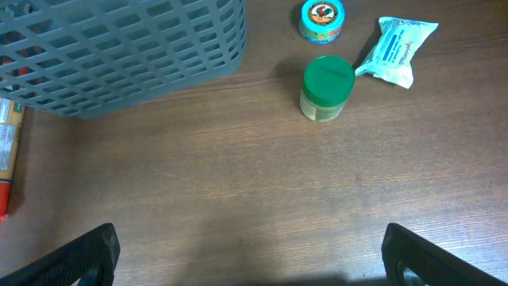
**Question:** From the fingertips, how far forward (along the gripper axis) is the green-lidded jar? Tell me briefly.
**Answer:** Roughly 27.3cm.

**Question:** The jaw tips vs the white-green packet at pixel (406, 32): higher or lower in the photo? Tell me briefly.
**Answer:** The jaw tips are lower in the photo.

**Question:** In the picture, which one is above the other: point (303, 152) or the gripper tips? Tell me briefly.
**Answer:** Point (303, 152) appears above the gripper tips in the picture.

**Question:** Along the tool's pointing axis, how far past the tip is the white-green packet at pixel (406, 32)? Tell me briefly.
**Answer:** 36.6cm in the pointing direction.

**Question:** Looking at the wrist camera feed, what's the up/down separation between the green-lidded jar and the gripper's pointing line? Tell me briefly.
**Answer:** 0.9cm up in the wrist view.

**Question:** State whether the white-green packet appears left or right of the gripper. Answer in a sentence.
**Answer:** I'm going with right.

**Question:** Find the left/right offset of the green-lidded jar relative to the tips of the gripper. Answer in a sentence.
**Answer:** I'd say 10.0cm to the right.

